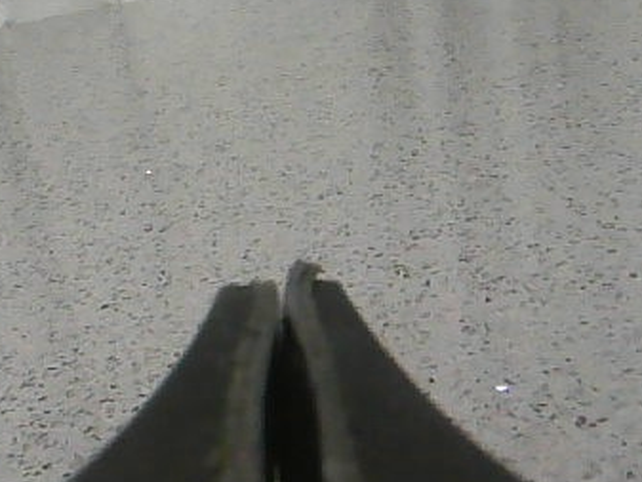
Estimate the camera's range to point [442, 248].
about 30.4 cm
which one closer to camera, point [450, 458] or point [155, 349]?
point [450, 458]
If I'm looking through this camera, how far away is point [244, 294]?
about 11.3 cm
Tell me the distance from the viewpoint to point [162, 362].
about 27.9 cm
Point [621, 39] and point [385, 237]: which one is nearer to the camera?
point [385, 237]
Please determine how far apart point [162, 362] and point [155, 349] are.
about 0.6 cm
